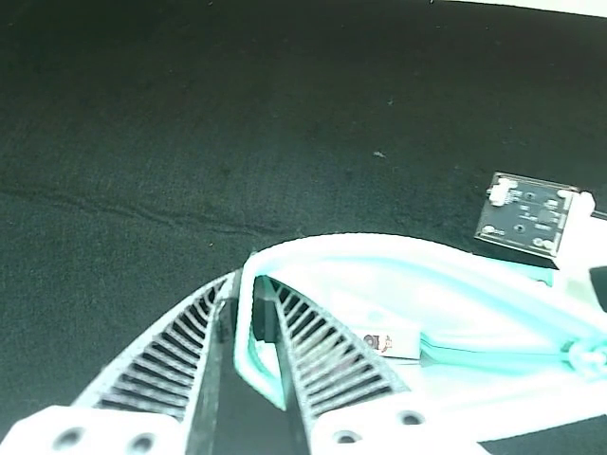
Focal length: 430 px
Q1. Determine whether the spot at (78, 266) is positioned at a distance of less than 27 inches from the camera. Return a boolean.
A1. true

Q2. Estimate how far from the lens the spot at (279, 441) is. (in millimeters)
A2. 278 millimeters

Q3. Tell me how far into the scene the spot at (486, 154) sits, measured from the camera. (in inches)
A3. 12.4 inches

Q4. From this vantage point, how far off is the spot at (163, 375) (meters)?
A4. 0.093 meters

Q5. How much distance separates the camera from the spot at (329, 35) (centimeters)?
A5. 40.4 centimeters

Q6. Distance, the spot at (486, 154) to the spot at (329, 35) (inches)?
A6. 7.5 inches

